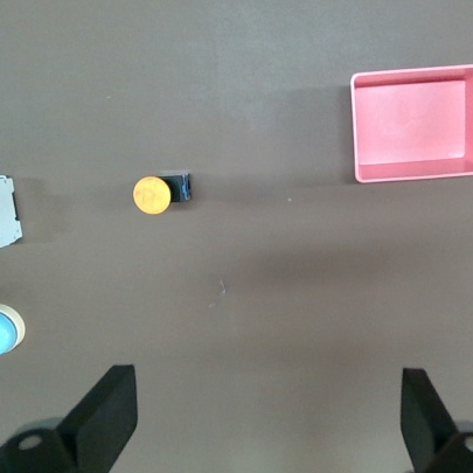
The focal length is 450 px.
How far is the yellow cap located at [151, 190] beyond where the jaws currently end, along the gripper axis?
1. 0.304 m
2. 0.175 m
1

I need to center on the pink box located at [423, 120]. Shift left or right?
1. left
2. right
2

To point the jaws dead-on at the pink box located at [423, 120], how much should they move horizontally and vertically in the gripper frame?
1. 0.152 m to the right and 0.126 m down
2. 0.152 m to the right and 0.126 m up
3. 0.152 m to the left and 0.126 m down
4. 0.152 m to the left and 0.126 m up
2

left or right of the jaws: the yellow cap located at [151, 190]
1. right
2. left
2

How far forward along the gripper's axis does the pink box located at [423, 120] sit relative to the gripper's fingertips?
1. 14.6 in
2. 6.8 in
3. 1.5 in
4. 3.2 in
1

